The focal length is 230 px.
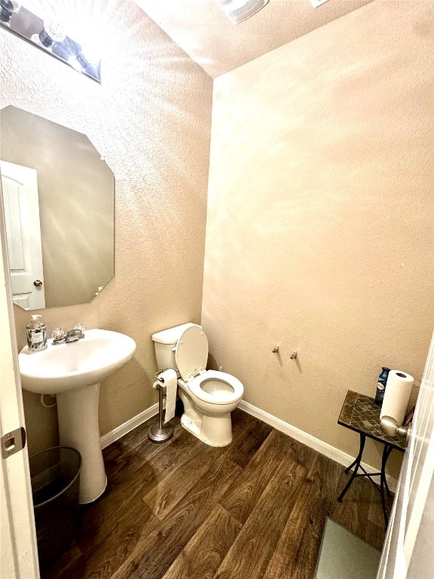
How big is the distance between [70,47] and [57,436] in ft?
6.55

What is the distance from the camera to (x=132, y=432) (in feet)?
5.54

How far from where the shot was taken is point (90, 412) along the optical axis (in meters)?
1.18

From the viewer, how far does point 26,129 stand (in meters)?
1.03

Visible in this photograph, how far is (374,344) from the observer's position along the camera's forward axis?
53.5 inches

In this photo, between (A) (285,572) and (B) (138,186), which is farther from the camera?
(B) (138,186)

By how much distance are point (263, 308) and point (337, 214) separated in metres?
0.80

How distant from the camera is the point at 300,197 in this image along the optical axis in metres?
1.52

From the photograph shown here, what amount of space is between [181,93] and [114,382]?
204 cm

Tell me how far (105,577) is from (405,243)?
6.79ft

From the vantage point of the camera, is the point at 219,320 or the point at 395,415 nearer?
the point at 395,415

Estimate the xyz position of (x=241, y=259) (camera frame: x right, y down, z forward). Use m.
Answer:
(0.19, -0.24, 1.83)

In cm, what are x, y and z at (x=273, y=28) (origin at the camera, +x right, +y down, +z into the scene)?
(34, -156, 138)

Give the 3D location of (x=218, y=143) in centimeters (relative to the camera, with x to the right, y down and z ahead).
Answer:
(1, -117, 185)

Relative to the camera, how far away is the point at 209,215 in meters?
1.98

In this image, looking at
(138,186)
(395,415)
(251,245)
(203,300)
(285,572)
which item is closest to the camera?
(285,572)

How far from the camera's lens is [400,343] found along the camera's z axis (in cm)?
128

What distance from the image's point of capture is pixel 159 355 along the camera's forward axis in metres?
1.73

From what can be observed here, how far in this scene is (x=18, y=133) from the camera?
1010mm

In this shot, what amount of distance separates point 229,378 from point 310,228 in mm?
1233

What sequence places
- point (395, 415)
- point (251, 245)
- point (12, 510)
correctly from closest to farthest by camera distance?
point (12, 510)
point (395, 415)
point (251, 245)

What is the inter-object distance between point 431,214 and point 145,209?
160 cm

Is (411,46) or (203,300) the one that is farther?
(203,300)
